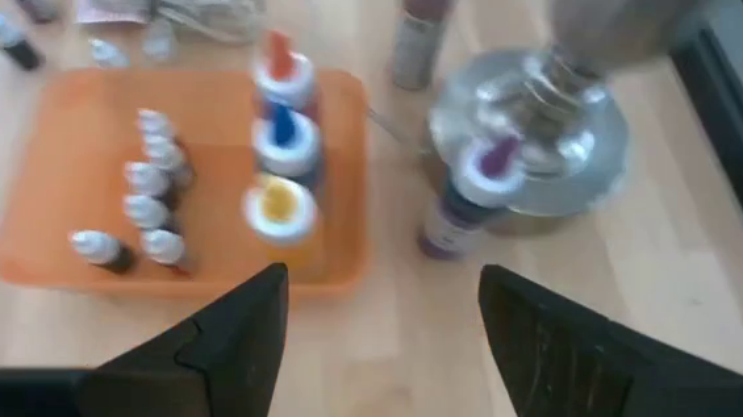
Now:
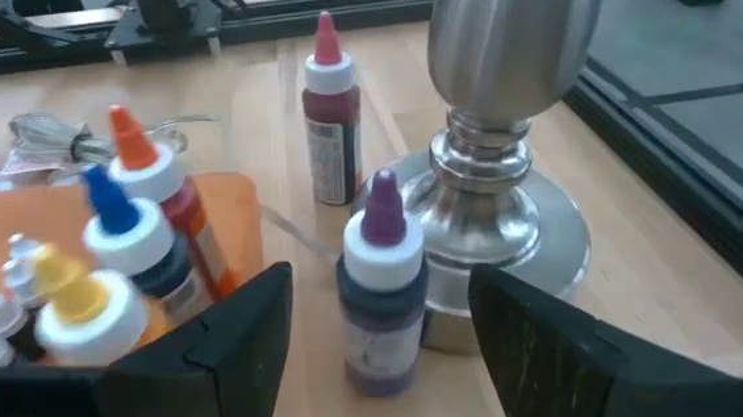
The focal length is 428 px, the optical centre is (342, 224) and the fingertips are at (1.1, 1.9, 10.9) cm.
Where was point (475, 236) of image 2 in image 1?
[536, 149]
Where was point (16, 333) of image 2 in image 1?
[164, 194]
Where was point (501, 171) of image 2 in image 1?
[579, 108]
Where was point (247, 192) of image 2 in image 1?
[355, 91]
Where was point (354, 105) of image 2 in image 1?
[449, 4]
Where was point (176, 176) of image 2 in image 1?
[312, 86]
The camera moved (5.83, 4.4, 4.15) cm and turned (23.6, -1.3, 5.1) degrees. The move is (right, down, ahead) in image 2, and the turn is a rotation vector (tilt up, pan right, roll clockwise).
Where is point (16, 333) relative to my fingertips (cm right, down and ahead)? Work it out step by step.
In image 1: (164, 194)
Lens distortion: small
Without the rotation = (164, 194) rotated by (-23.6, 1.3, -5.1) degrees = (170, 393)
Shift in x = 170 - 16 = 154 px
Pixels from centre = 170 - 342 = -172 px
Depth = (focal length × move right - pixels from centre × move ahead) / shift = (428 × 5.83 - (-172) × 4.15) / 154 = (2495.24 - (-713.8)) / 154 = 3209.04 / 154 = 20.8 cm
Right of the camera ≈ -16.1 cm
Down from the camera ≈ 5.4 cm
Offset = (right, down, depth) - fingertips = (-16.1, 5.4, 20.8) - (1.1, 1.9, 10.9) = (-17.2, 3.5, 9.9) cm
Would the fingertips close on that exact spot? no
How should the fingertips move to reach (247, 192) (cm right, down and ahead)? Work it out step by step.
In image 1: (355, 91)
Lens distortion: small
Without the rotation = (355, 91) rotated by (-23.6, 1.3, -5.1) degrees = (360, 270)
Shift in x = 360 - 247 = 113 px
Pixels from centre = 360 - 342 = 18 px
Depth = (focal length × move right - pixels from centre × move ahead) / shift = (428 × 5.83 - 18 × 4.15) / 113 = (2495.24 - 74.7) / 113 = 2420.54 / 113 = 21.4 cm
Right of the camera = (x - centre x) × depth / focal length = (247 - 342) × 21.4 / 428 = -4.7 cm
Down from the camera = (y - centre y) × depth / focal length = (192 - 224) × 21.4 / 428 = -1.6 cm
Offset = (right, down, depth) - fingertips = (-4.7, -1.6, 21.4) - (1.1, 1.9, 10.9) = (-5.8, -3.5, 10.5) cm
Would the fingertips close on that exact spot? no
